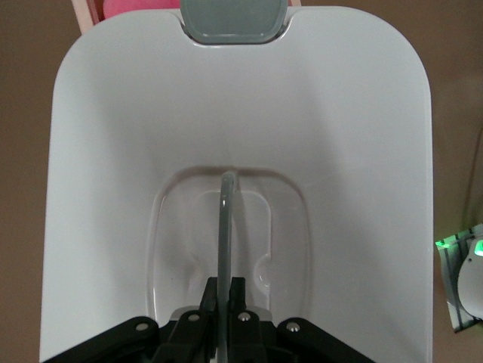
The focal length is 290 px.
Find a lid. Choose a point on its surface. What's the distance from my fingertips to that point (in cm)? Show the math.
Where the fingertips would meet: pixel (225, 295), depth: about 16.4 cm
Lid: pixel (339, 151), depth: about 17.6 cm
Ahead = object depth - fingertip depth = 17.6 - 16.4 = 1.2 cm
Right of the fingertips: about 6.8 cm
Down from the fingertips: about -8.2 cm
Straight-line distance = sqrt(ahead^2 + right^2 + down^2) = sqrt(1.2^2 + 6.8^2 + (-8.2)^2) = 10.7 cm
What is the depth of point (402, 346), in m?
0.166
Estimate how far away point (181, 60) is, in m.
0.169
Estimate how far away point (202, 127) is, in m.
0.178
